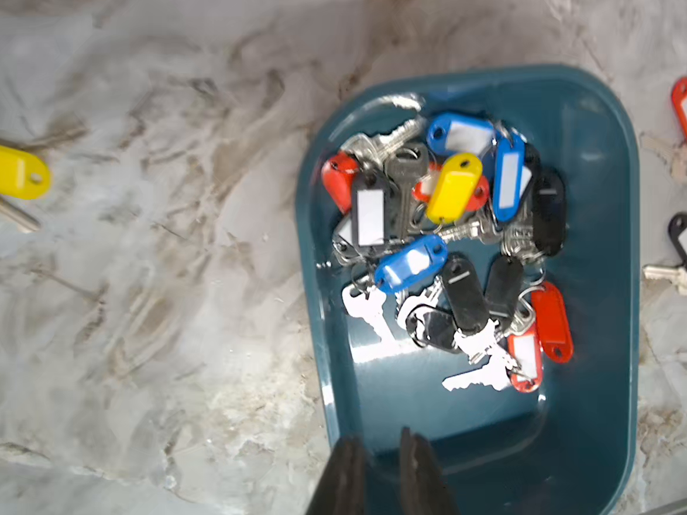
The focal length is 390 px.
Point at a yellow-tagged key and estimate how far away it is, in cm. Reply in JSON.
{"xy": [459, 175], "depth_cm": 21.8}
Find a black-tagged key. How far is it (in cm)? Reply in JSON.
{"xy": [459, 274], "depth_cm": 24.4}
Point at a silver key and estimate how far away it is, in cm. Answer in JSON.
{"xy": [362, 301], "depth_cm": 23.9}
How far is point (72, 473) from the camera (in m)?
0.23
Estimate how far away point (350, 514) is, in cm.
6.9
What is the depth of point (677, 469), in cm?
32.8
